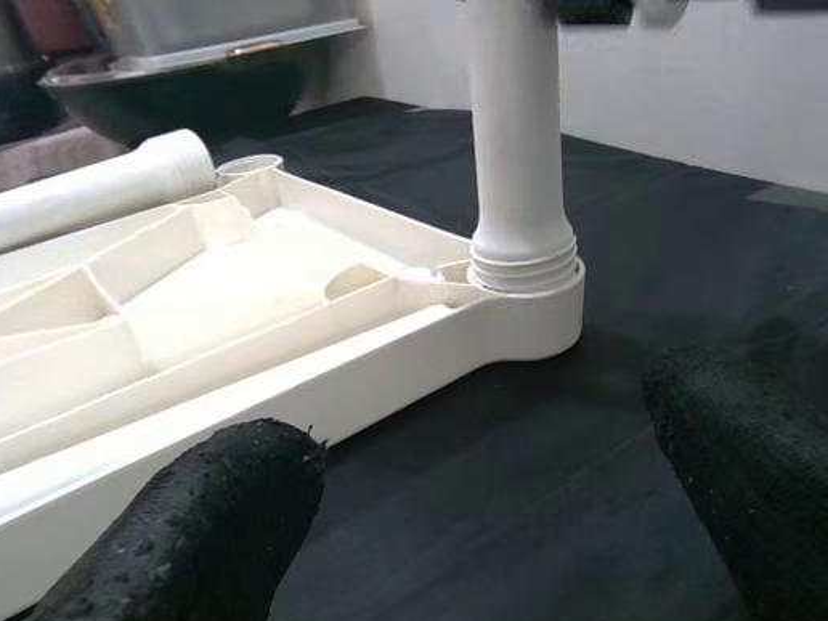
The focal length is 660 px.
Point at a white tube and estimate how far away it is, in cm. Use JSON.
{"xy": [169, 169], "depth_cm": 39.1}
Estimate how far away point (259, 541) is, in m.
0.079
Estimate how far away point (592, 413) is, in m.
0.237
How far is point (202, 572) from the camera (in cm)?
6.6
